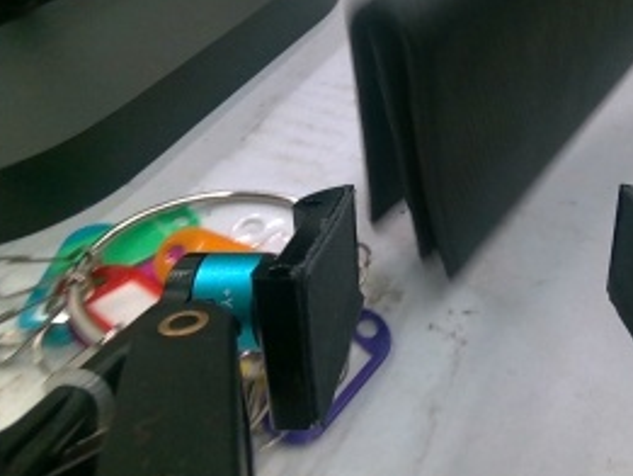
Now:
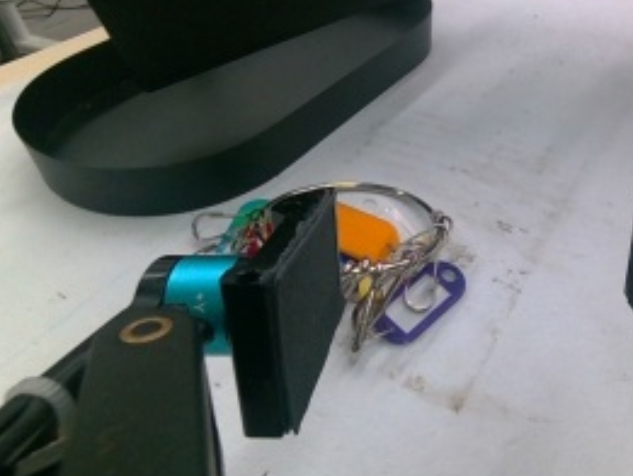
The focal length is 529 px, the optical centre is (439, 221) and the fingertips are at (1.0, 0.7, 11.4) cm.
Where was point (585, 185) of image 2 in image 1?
[541, 179]
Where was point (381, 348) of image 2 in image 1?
[274, 455]
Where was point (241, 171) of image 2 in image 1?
[77, 175]
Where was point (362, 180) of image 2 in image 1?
[244, 188]
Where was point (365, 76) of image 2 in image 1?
[259, 29]
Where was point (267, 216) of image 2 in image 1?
[97, 259]
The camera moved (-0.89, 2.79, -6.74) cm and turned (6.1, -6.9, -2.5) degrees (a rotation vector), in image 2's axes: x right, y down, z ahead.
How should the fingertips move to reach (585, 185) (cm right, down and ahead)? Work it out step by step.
In image 1: (541, 179)
Lens distortion: small
Without the rotation = (541, 179) rotated by (-6.1, 6.9, 2.5) degrees = (609, 241)
Parallax in y = 241 - 185 = 56 px
Pixels from centre = 241 - 221 = 20 px
Depth = (focal length * move down - pixels from centre * move ahead) / parallax = (529 * 2.79 - 20 * (-6.74)) / 56 = (1475.91 - (-134.8)) / 56 = 1610.71 / 56 = 28.8 cm
Right of the camera = (x - centre x) * depth / focal length = (585 - 439) * 28.8 / 529 = 7.9 cm
Down from the camera = (y - centre y) * depth / focal length = (185 - 221) * 28.8 / 529 = -2.0 cm
From the fingertips = (right, down, depth) - fingertips = (7.9, -2.0, 28.8) - (1.0, 0.7, 11.4) = (6.9, -2.7, 17.4) cm
Between the fingers? no
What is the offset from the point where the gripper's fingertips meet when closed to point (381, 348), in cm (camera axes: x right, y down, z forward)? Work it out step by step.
In image 1: (274, 455)
Lens distortion: small
Without the rotation = (274, 455) rotated by (-6.1, 6.9, 2.5) degrees = (324, 511)
Parallax in y = 511 - 348 = 163 px
Pixels from centre = 511 - 221 = 290 px
Depth = (focal length * move down - pixels from centre * move ahead) / parallax = (529 * 2.79 - 290 * (-6.74)) / 163 = (1475.91 - (-1954.6)) / 163 = 3430.51 / 163 = 21.0 cm
Right of the camera = (x - centre x) * depth / focal length = (381 - 439) * 21.0 / 529 = -2.3 cm
Down from the camera = (y - centre y) * depth / focal length = (348 - 221) * 21.0 / 529 = 5.0 cm
From the fingertips = (right, down, depth) - fingertips = (-2.3, 5.0, 21.0) - (1.0, 0.7, 11.4) = (-3.3, 4.3, 9.6) cm
Between the fingers? no
